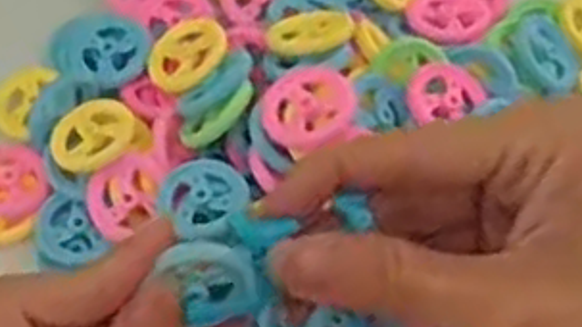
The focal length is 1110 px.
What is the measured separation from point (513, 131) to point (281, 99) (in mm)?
105

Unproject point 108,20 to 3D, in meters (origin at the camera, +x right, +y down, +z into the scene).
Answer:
(-0.067, -0.053, 0.404)

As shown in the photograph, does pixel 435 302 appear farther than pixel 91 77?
No

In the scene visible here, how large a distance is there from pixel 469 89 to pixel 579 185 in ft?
0.40

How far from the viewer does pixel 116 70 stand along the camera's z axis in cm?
39.0

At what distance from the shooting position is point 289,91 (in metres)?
0.36

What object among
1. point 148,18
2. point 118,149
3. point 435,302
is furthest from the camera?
point 148,18

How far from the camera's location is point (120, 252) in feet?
0.82

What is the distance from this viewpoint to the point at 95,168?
363 mm

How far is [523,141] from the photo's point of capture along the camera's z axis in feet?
0.88

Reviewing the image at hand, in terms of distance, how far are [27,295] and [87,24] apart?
0.582ft

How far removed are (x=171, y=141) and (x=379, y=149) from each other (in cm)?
11.2

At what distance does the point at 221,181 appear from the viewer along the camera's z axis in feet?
1.17

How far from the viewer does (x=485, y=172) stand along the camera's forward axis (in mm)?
272

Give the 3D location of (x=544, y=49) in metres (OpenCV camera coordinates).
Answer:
(0.088, -0.040, 0.401)

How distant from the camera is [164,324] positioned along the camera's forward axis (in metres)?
0.27

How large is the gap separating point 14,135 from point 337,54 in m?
0.12

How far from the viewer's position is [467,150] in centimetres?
27.2

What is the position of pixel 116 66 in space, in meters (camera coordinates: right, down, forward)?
(-0.062, -0.035, 0.391)

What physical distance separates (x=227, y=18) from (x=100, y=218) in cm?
9.4

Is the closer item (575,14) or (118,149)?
(118,149)

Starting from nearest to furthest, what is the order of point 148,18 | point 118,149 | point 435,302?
point 435,302 < point 118,149 < point 148,18

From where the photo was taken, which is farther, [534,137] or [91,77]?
[91,77]
